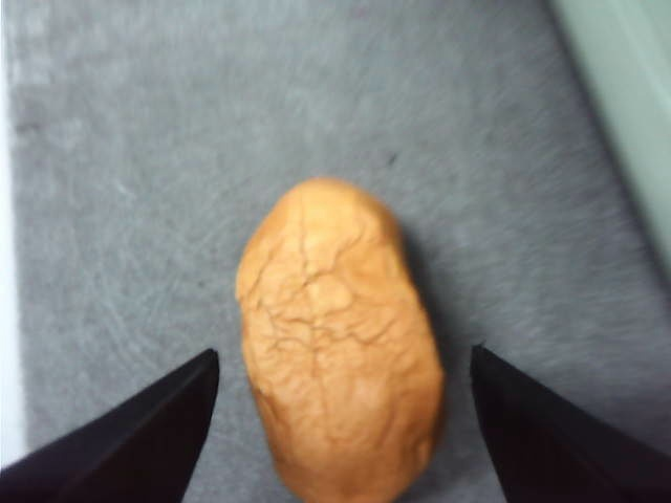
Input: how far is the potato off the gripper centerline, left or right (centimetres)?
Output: 0.3 centimetres left.
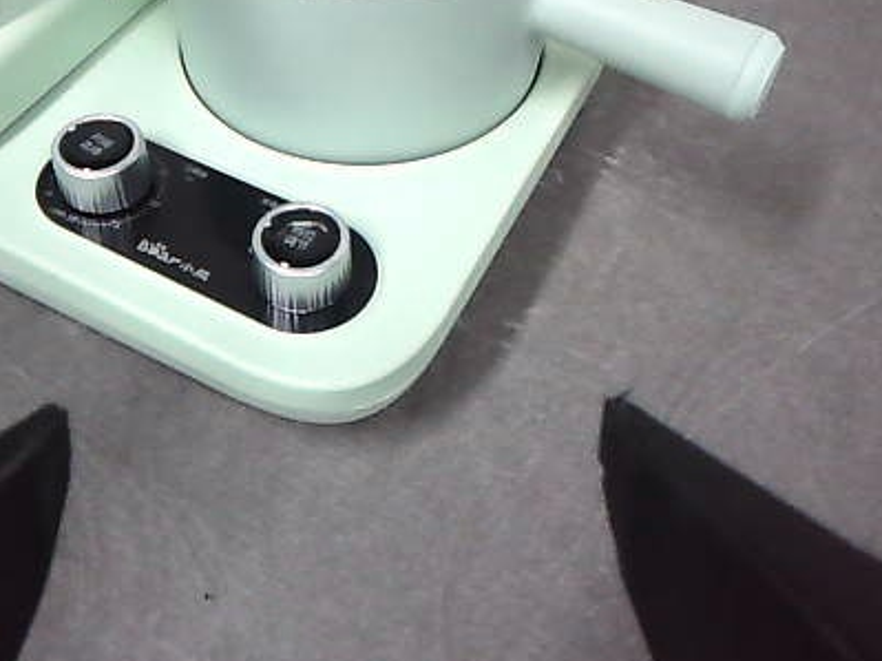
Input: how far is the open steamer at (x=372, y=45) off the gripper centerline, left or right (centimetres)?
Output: 1.2 centimetres right.
